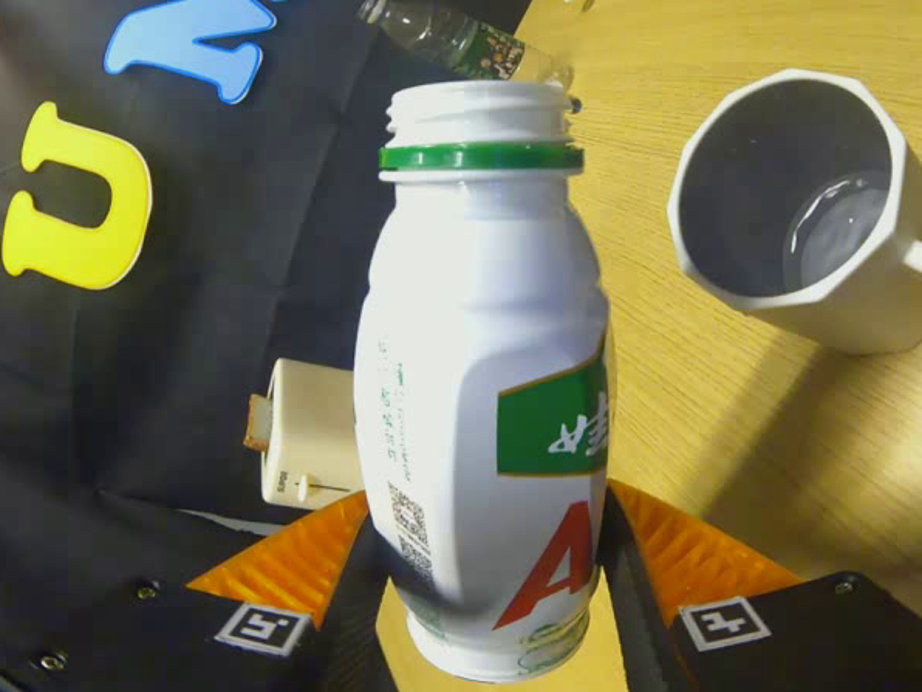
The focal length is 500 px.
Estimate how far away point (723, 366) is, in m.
0.224
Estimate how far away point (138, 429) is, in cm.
70.3
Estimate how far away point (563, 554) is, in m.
0.095
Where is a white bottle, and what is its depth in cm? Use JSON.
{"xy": [478, 370], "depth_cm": 8.2}
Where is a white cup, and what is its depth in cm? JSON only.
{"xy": [754, 220], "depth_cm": 16.9}
